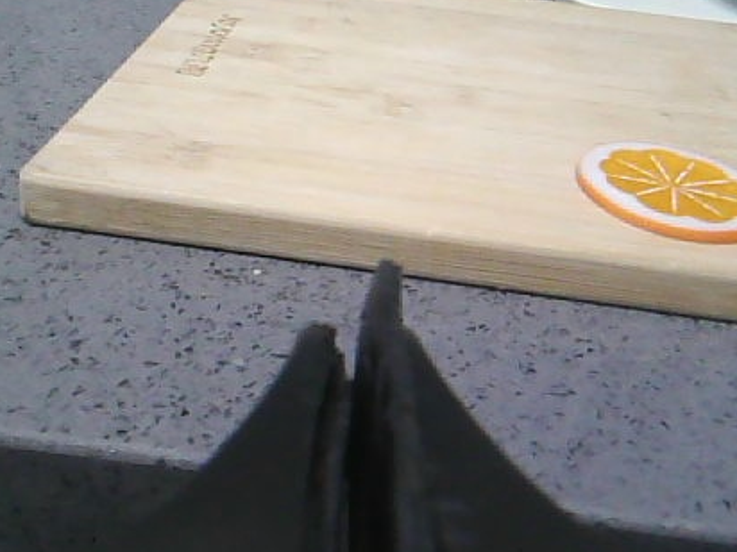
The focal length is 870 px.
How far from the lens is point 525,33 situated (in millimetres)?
394

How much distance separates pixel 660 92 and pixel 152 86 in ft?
0.654

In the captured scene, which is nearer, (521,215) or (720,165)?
(521,215)

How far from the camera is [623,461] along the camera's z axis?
20.4 cm

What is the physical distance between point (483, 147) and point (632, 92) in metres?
0.090

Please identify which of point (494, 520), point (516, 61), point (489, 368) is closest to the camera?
point (494, 520)

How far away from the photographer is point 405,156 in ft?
0.929

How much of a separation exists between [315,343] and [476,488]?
0.040 metres

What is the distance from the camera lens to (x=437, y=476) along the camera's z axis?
81 millimetres

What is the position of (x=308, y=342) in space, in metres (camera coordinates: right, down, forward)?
(-0.008, 0.009, 0.116)

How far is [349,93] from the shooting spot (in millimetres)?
318

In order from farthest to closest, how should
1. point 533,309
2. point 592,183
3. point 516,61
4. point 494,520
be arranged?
1. point 516,61
2. point 592,183
3. point 533,309
4. point 494,520

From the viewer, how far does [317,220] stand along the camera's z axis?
0.815ft

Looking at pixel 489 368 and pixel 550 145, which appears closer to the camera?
pixel 489 368

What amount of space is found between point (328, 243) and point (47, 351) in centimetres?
8.0

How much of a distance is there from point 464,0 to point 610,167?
0.591 ft

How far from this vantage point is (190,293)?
0.239 meters

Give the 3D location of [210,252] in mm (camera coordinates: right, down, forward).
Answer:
(-46, -7, 255)

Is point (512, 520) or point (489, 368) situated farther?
point (489, 368)

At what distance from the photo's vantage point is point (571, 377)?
0.225 m

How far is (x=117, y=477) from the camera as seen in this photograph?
0.195 m

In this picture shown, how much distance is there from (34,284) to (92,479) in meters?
0.064

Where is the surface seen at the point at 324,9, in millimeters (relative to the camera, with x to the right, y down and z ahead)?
(-20, -123, 396)
